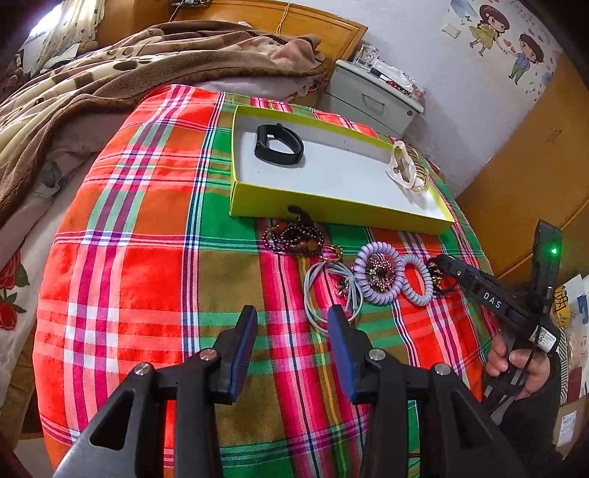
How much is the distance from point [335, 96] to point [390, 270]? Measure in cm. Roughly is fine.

About 88 centimeters apart.

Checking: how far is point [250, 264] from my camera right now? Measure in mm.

Depth: 151 millimeters.

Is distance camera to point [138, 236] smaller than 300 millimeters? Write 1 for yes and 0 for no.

1

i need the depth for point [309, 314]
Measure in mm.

Maybe 145 millimeters.

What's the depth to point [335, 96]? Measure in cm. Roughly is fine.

Approximately 76 centimeters.

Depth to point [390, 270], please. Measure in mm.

The depth is 181 millimeters.

